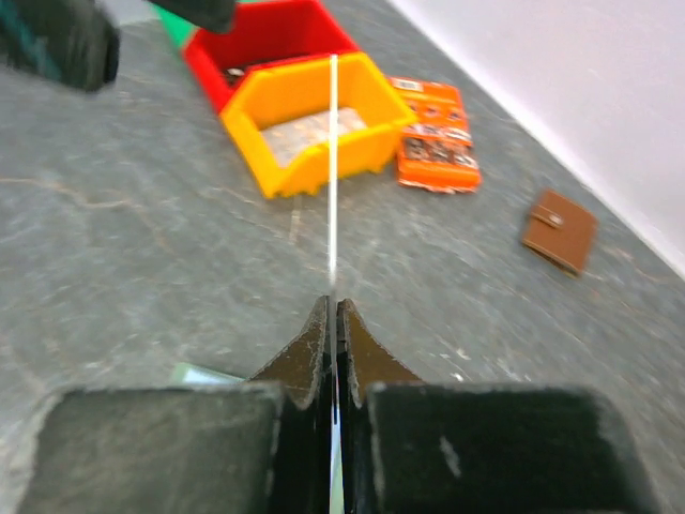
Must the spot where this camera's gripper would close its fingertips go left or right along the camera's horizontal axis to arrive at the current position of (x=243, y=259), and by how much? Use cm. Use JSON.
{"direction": "left", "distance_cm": 9.4}

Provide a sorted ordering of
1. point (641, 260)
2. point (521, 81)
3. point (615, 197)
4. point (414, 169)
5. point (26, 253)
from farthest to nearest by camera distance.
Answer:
1. point (521, 81)
2. point (615, 197)
3. point (641, 260)
4. point (414, 169)
5. point (26, 253)

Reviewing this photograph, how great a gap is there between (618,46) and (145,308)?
0.61m

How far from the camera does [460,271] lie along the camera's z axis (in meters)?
0.46

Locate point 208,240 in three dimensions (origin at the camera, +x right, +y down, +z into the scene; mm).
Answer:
(-132, -18, 417)

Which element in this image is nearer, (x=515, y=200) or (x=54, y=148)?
(x=54, y=148)

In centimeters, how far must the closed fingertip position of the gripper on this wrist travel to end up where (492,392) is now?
11.6

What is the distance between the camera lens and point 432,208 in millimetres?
499

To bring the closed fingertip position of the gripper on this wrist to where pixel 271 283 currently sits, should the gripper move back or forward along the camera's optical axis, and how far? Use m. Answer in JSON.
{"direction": "forward", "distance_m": 0.259}

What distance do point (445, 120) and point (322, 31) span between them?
0.636ft

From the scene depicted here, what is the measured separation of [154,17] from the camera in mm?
573

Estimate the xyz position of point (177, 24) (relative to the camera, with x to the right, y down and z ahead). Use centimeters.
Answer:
(-20.1, -28.8, 51.1)

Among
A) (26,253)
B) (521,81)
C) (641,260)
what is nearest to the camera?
(26,253)

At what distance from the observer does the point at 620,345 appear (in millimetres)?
455

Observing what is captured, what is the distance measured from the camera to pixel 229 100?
1.492ft

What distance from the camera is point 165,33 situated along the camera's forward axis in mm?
561

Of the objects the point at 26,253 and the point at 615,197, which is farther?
the point at 615,197

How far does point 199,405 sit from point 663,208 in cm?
67.0

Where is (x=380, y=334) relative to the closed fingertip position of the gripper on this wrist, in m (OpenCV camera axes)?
(0.040, 0.056, 0.254)

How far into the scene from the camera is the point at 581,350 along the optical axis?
441mm

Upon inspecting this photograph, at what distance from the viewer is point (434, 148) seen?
515 mm

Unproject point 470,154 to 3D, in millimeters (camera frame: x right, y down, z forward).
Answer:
(162, -130, 523)

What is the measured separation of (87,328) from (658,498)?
1.736 feet

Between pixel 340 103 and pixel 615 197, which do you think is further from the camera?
pixel 615 197

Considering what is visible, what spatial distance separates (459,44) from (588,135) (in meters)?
0.25

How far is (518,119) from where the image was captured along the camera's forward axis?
0.62 m

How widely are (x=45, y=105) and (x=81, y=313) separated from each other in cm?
26.2
